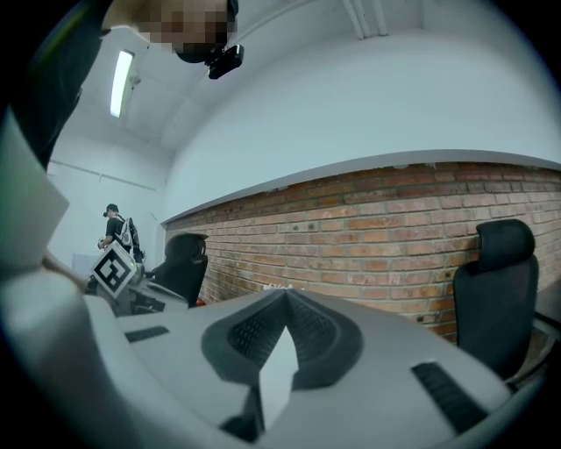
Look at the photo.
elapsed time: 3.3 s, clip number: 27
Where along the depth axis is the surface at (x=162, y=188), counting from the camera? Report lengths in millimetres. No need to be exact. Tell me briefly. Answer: Estimated at 2367 mm.
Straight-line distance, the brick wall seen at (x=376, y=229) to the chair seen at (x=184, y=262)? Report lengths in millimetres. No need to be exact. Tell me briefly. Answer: About 975 mm apart.
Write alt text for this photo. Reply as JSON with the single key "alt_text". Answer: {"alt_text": "Fisheye view of a room with a brick and white wall, black office chairs and a person standing in the background."}
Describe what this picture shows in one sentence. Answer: A wide-angle view from a gripper camera shows a room with a partly brick wall, black chairs with headrests, a person in a cap in the background, and part of another person close to the camera at the top.
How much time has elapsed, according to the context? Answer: 3.3 seconds
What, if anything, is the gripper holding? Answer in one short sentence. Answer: The gripper does not appear to be holding anything.
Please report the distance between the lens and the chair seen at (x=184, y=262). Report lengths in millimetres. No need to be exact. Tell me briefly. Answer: Roughly 625 mm.
